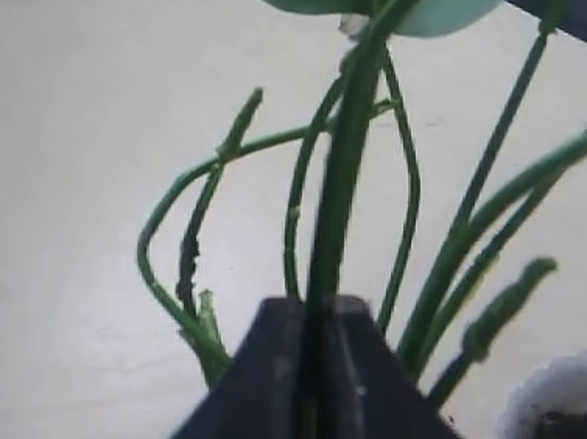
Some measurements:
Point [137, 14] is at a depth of 73.5 centimeters.
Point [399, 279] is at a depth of 46.9 centimeters.
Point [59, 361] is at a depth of 46.1 centimeters.
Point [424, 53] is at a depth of 65.1 centimeters.
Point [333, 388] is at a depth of 9.1 centimeters.
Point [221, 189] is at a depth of 55.0 centimeters.
